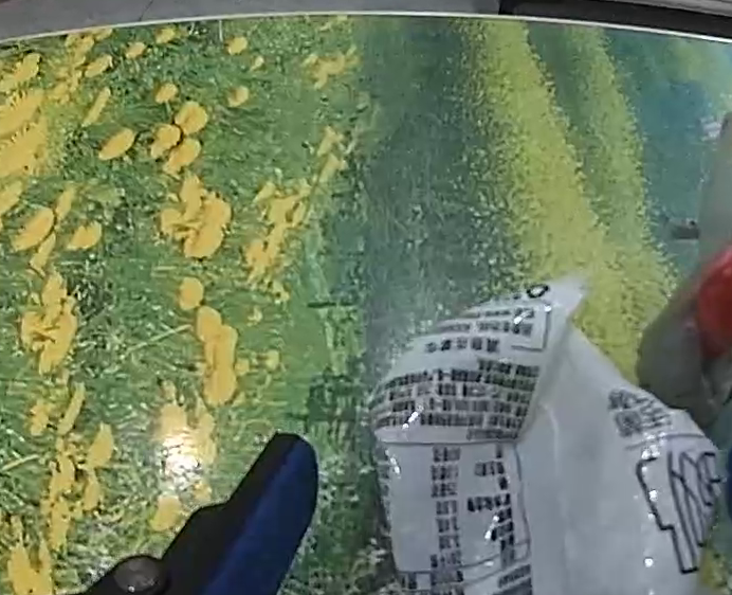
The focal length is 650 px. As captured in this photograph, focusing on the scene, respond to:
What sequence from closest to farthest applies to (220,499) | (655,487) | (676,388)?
(655,487)
(676,388)
(220,499)

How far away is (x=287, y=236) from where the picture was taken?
0.186 meters

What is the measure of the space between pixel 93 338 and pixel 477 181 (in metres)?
0.123

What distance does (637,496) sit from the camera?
0.087 metres

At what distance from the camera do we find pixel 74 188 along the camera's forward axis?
8.06 inches

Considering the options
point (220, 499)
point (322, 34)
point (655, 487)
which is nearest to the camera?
point (655, 487)

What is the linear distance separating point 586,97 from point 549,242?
7.9 centimetres

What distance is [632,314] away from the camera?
6.44 inches

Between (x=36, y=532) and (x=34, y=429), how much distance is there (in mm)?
27

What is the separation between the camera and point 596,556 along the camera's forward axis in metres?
0.086

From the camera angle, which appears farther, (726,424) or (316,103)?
(316,103)

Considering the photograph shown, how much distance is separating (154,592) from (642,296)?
0.471 feet

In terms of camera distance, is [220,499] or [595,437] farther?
[220,499]

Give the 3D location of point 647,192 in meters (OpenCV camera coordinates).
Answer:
(0.090, -0.034, 0.193)

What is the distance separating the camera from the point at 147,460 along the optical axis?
5.72 inches

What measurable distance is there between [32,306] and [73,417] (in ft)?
0.138

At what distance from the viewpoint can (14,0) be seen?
4.487 ft

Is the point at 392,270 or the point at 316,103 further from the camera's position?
the point at 316,103

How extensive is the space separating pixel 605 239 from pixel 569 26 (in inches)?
5.09

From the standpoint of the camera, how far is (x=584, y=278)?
0.564 ft

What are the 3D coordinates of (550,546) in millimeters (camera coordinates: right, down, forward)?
(28, 41, 96)

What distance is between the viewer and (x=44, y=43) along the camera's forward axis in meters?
0.269

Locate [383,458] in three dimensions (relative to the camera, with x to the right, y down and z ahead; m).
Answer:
(0.002, 0.030, 0.118)
